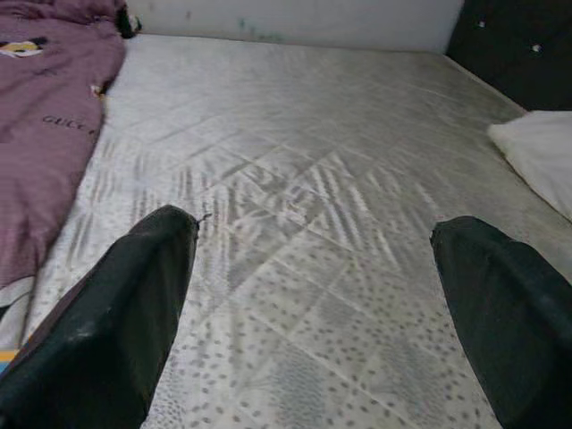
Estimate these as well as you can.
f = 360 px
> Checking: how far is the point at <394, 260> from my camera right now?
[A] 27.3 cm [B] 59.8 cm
[B]
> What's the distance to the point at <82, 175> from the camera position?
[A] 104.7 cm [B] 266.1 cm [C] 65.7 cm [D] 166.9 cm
[C]
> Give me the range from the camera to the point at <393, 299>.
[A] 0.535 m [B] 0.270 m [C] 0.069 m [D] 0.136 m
[A]
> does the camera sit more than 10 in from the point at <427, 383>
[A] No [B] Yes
[B]
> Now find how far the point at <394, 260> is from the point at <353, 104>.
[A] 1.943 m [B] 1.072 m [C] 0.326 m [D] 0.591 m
[D]
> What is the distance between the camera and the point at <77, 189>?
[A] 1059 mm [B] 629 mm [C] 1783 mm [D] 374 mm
[B]
